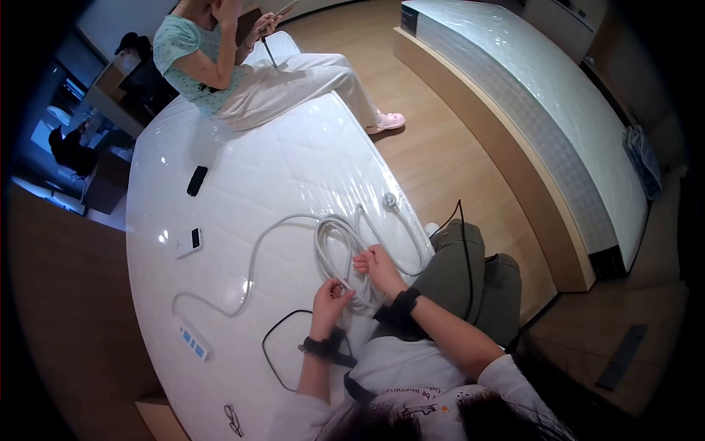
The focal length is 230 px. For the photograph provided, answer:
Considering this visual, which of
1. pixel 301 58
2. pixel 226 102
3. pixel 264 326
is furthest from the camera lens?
pixel 301 58

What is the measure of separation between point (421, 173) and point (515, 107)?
0.597 metres

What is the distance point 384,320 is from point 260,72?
2.863ft

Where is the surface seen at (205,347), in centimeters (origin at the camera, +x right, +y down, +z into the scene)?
(-43.8, 35.8, 50.5)

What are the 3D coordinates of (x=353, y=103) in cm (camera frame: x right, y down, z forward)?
(1.0, -47.9, 76.7)

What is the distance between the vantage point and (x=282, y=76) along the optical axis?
60.5 centimetres

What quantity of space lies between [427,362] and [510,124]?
41.88 inches

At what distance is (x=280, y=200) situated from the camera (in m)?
0.576

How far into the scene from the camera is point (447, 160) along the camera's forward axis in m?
1.021

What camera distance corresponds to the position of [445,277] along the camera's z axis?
41.6 centimetres

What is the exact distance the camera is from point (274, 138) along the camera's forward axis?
64.5 centimetres

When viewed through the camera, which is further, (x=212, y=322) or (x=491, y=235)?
(x=491, y=235)

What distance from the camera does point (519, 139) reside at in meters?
0.772

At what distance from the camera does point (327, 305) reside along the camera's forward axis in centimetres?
40.4

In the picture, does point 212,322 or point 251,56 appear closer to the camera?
point 212,322

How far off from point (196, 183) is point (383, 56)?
1513 mm

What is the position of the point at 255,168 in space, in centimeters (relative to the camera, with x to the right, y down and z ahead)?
(-28.7, -18.2, 61.8)

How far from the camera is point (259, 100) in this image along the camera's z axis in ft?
2.012

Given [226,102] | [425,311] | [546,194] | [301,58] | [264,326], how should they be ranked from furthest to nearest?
[546,194] → [301,58] → [226,102] → [264,326] → [425,311]

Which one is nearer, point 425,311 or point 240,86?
point 425,311

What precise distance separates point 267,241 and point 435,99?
124.2cm

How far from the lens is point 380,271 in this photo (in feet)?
1.311

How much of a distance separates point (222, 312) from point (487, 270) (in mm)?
727
